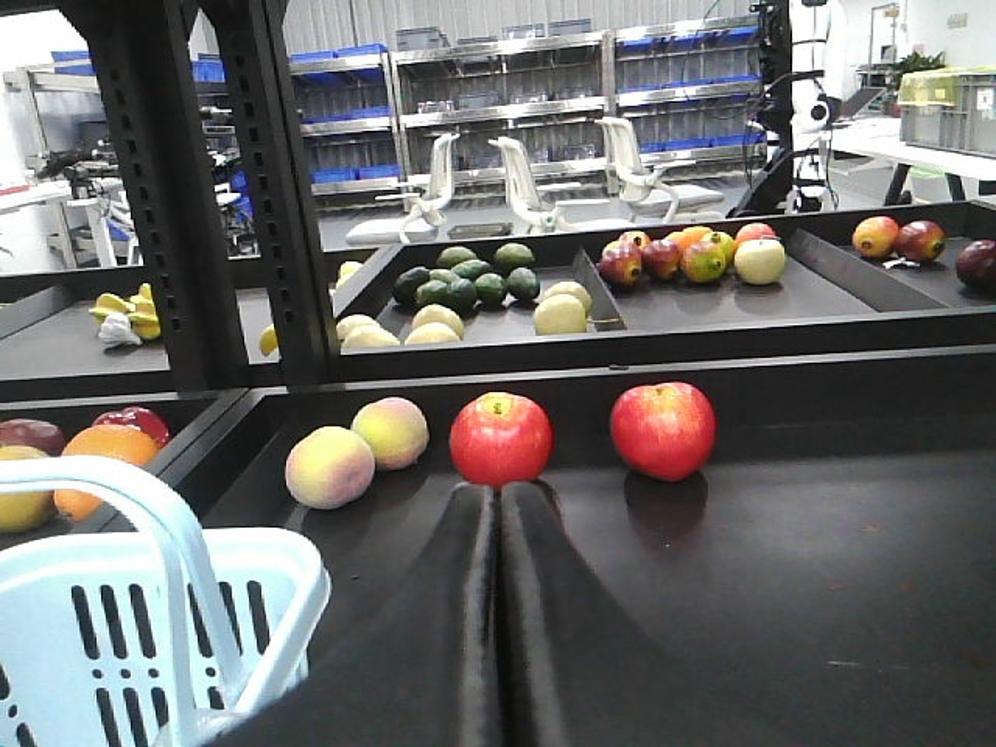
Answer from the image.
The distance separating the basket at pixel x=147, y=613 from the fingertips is 14.6 inches.
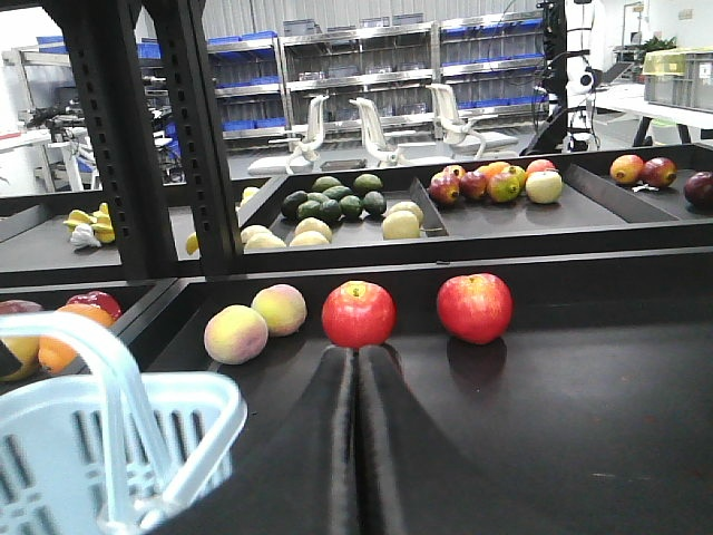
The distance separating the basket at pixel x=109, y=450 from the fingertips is 7.7 inches.
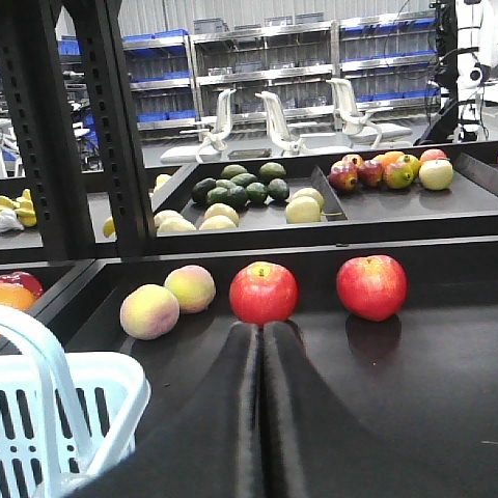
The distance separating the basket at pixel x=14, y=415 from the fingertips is 15.0 inches.
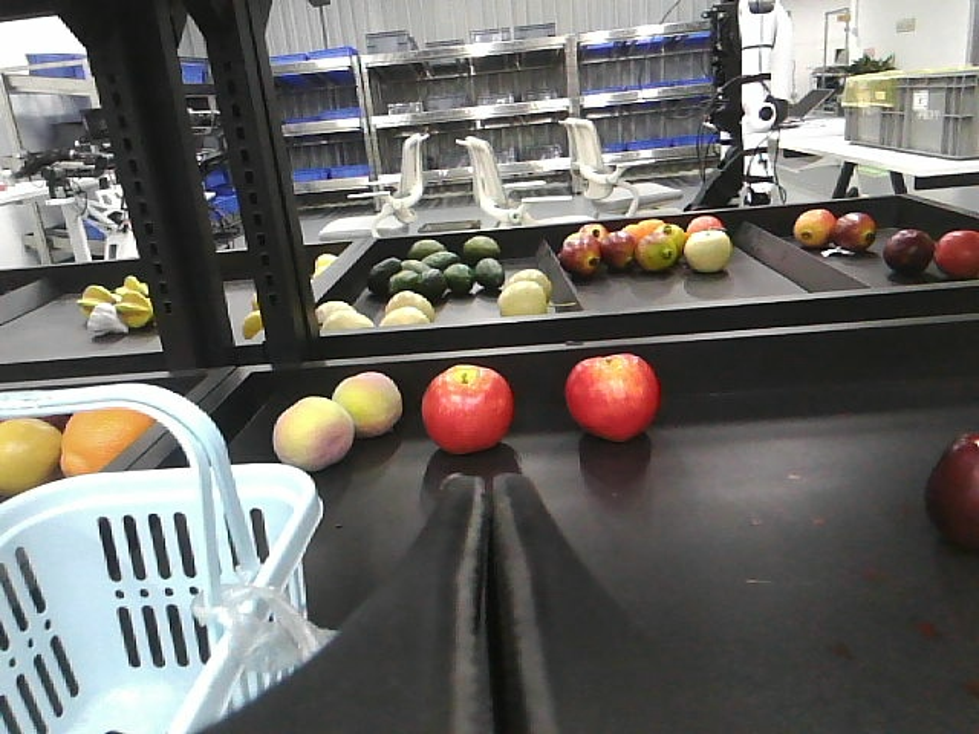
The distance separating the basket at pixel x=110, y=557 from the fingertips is 17.7 inches.
